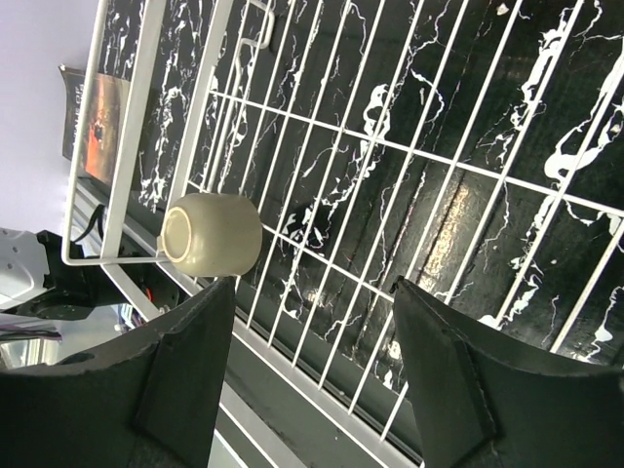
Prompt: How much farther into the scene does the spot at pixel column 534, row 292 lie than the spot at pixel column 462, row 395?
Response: approx. 13.9 centimeters

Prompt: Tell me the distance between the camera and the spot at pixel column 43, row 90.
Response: approx. 60.0 centimeters

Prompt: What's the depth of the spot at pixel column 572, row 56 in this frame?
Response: approx. 20.3 centimeters

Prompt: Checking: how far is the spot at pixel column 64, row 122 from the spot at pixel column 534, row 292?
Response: approx. 72.6 centimeters

